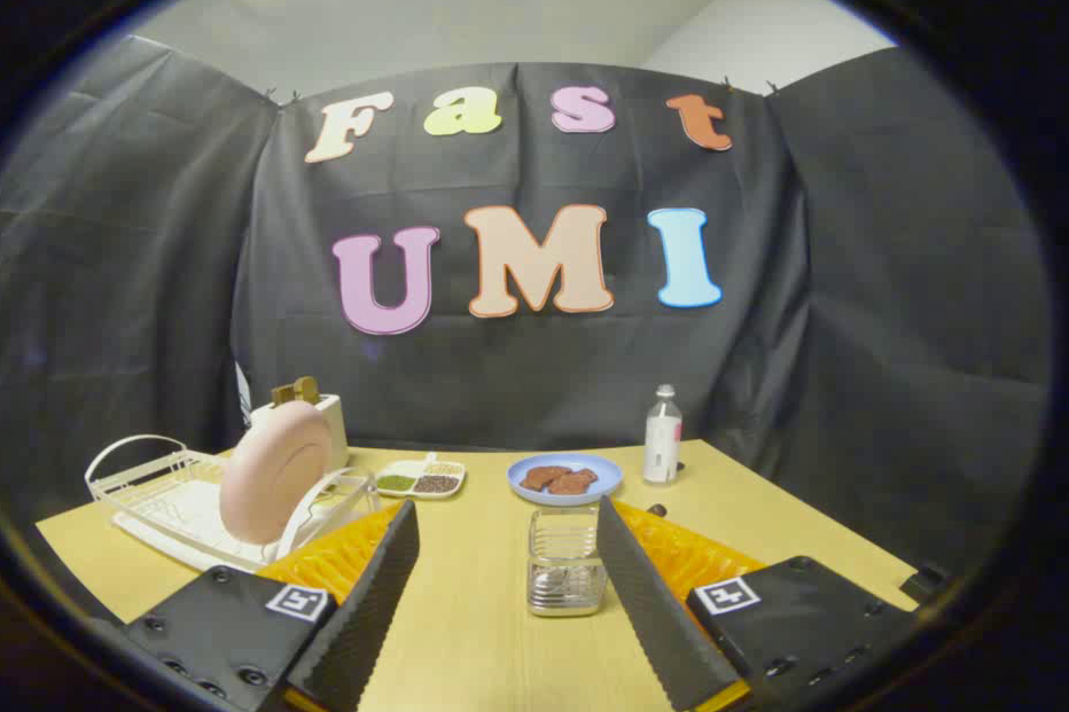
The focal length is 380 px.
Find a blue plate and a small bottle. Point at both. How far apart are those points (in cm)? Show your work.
Blue plate: pixel (559, 459), depth ≈ 72.5 cm
Small bottle: pixel (666, 422), depth ≈ 58.9 cm
Gap across the image ≈ 19.8 cm
Depth gap = 72.5 − 58.9 = 13.6 cm
Total distance = √(gap across the image² + depth gap²) = √(19.8² + 13.6²) = 24.0 cm
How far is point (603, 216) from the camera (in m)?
0.913
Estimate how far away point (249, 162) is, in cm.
90.1
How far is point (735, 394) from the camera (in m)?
0.874
